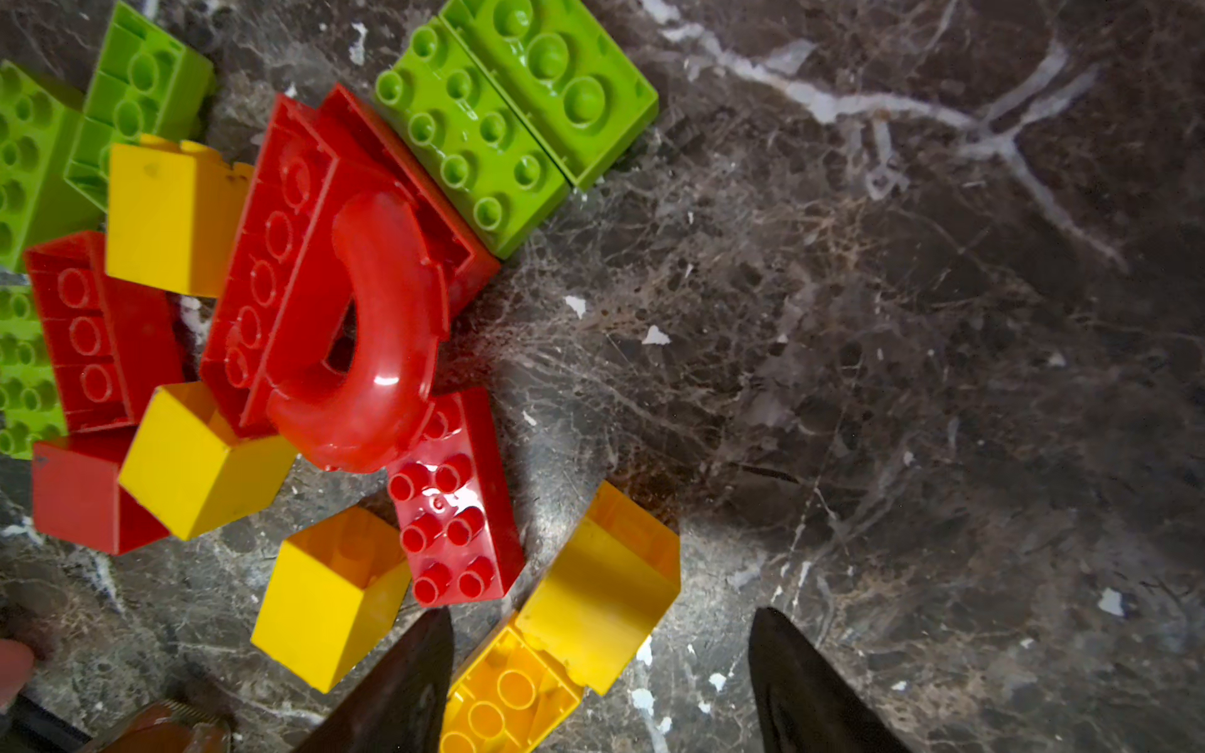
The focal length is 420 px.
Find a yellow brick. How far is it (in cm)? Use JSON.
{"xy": [203, 477], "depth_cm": 13.8}
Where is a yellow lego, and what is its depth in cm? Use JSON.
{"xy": [341, 576], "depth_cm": 13.3}
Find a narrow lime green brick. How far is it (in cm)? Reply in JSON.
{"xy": [152, 80], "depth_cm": 14.8}
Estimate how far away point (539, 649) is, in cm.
13.4
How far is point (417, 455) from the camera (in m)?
0.138
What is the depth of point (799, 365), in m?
0.130
